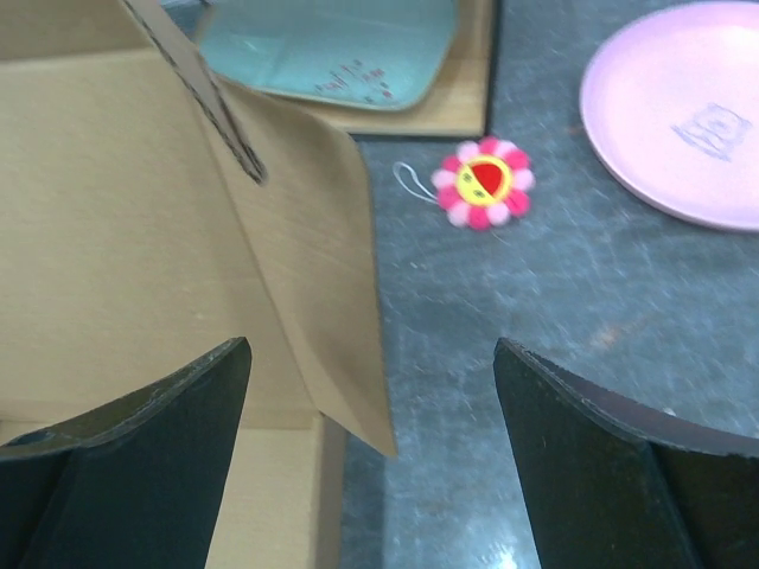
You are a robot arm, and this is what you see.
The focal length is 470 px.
Query: The pink plate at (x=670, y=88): left or right of the hand?
(A) right
(B) left
Result: (A) right
Query: Measure the gap from the fingertips to the teal tray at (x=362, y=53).
(A) 6.0 in
(B) 12.7 in
(C) 2.8 in
Result: (B) 12.7 in
Query: What is the remaining forward travel for the fingers to reach the pink plate?
(A) 5.1 in
(B) 10.3 in
Result: (B) 10.3 in
